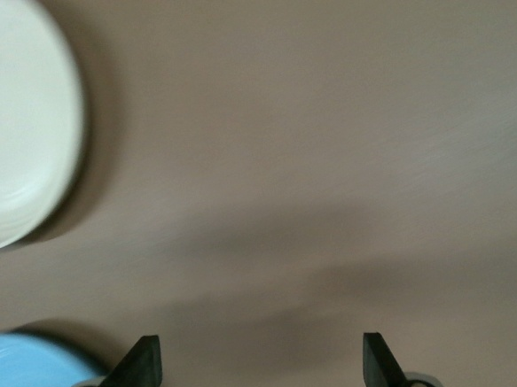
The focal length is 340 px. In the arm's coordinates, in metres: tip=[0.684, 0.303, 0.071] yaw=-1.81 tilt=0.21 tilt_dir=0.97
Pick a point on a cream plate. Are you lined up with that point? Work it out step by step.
Cream plate: pixel (42, 104)
Going straight down, the gripper lands at: (290, 295)
Gap right in the picture: about -0.191 m
Gap up in the picture: about 0.143 m
Picture right, in the arm's axes = (cos(yaw), sin(yaw)) = (cos(-1.81), sin(-1.81)) = (-0.237, -0.972)
Picture up, in the arm's axes = (-sin(yaw), cos(yaw)) = (0.972, -0.237)
Move = gap right * picture right + gap up * picture up = -0.191 * (-0.237, -0.972) + 0.143 * (0.972, -0.237) = (0.184, 0.152) m
Goal = tip + move = (0.684, 0.303) + (0.184, 0.152) = (0.868, 0.455) m
Distance to move = sqrt(0.184^2 + 0.152^2) = 0.239 m
Lined up (within 0.02 m)? 0.239 >= 0.02, so no
